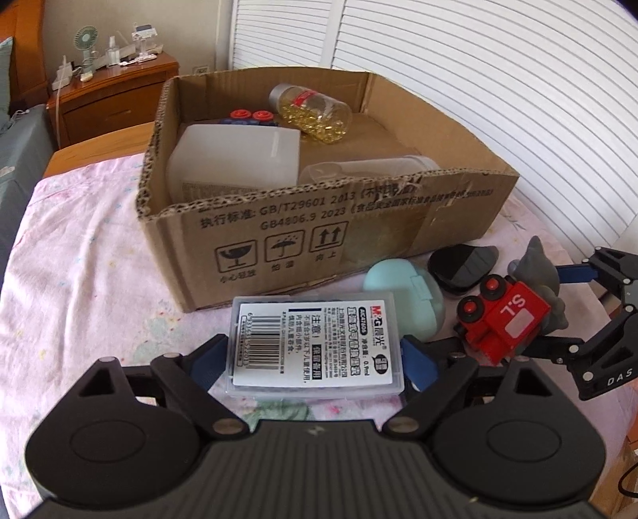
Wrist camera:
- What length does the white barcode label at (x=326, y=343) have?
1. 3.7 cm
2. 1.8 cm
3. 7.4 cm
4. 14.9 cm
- 3.
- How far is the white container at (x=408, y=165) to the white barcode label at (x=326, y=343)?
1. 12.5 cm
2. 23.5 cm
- 1.
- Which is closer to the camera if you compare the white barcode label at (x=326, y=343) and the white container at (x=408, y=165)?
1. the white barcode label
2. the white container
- 1.
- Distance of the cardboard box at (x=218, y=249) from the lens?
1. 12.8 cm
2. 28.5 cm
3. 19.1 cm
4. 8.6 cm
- 1.
